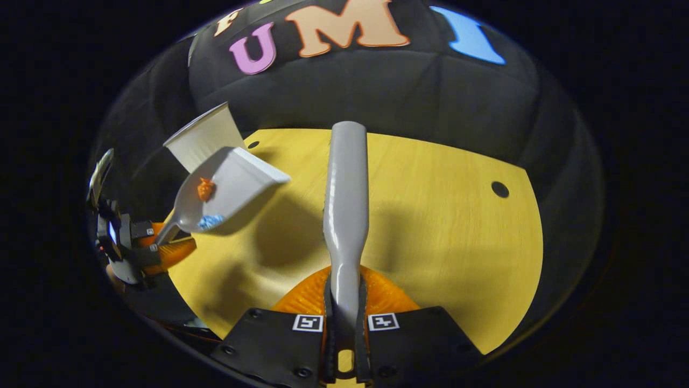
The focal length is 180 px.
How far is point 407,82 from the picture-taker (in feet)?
0.86

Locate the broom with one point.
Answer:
(347,199)
